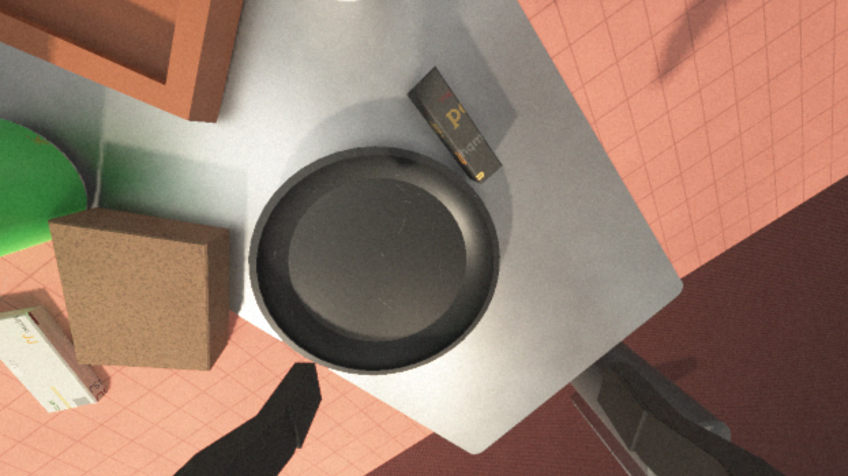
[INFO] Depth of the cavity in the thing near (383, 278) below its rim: 14 millimeters
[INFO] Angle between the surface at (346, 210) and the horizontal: 0 deg
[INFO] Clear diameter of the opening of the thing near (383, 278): 128 millimeters
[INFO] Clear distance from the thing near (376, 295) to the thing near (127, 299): 15 millimeters
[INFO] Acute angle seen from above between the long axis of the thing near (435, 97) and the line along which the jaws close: 50 deg
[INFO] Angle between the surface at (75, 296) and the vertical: 90 deg
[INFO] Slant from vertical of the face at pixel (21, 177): 0 deg
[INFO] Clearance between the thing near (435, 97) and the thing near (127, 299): 115 millimeters
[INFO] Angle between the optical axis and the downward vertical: 20 deg
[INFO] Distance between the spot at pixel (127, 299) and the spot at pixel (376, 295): 118 millimeters
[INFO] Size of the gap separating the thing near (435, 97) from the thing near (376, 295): 4 millimeters
